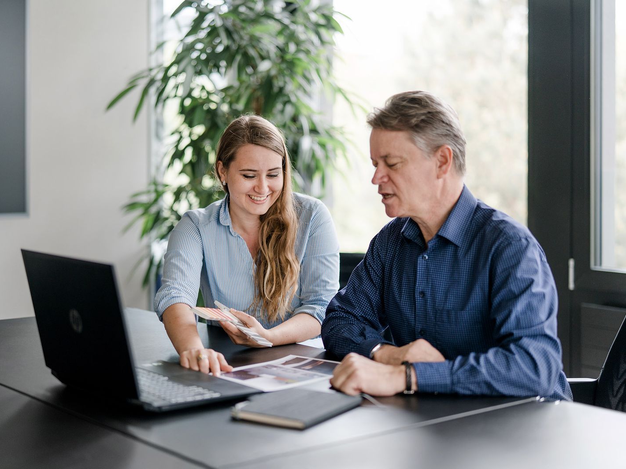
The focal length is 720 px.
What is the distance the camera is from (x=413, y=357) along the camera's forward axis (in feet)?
4.98

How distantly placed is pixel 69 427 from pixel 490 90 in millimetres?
2538

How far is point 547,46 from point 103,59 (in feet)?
8.45

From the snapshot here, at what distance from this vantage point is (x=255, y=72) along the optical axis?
11.7 ft

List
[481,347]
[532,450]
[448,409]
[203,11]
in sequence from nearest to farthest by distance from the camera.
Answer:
[532,450] < [448,409] < [481,347] < [203,11]

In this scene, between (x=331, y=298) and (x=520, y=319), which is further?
(x=331, y=298)

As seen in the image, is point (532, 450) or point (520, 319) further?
point (520, 319)

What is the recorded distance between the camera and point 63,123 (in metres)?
4.10

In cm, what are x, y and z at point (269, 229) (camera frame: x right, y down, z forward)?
(-14, -2, 226)

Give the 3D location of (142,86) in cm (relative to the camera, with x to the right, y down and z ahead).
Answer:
(-103, -89, 432)

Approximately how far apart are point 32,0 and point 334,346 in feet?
10.1

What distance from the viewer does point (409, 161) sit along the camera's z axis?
1.67 meters

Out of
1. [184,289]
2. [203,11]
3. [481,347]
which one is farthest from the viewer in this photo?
[203,11]

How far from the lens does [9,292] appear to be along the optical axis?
13.0 feet

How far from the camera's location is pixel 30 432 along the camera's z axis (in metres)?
1.22

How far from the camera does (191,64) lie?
347 cm

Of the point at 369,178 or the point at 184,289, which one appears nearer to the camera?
the point at 184,289

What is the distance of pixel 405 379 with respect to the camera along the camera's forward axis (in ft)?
4.62

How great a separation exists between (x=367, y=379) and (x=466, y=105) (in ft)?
7.37

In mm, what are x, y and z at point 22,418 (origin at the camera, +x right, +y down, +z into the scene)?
(-524, 332, 1289)

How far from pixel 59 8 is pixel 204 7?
3.46 ft

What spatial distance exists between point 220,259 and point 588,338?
5.00 ft

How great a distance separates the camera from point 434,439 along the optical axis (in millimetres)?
1155
